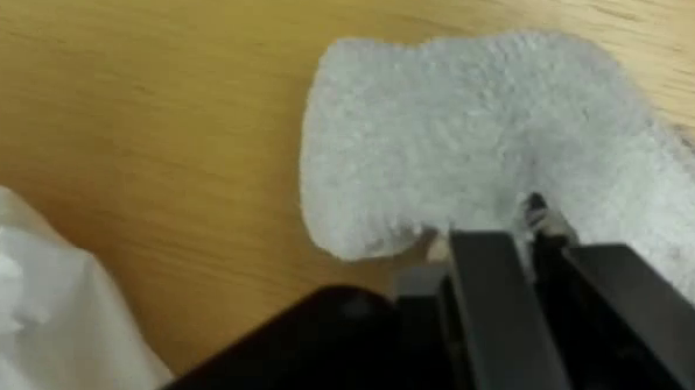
Is the gap between the camera and point [209, 182] smaller than 20 inches? Write 1 for yes and 0 for no. 1
Is the gap between the camera and point [161, 228] smaller than 6 inches? Write 1 for yes and 0 for no. 0
Is the gap between the camera and point [414, 318] smaller than 10 inches? Write 1 for yes and 0 for no. 1
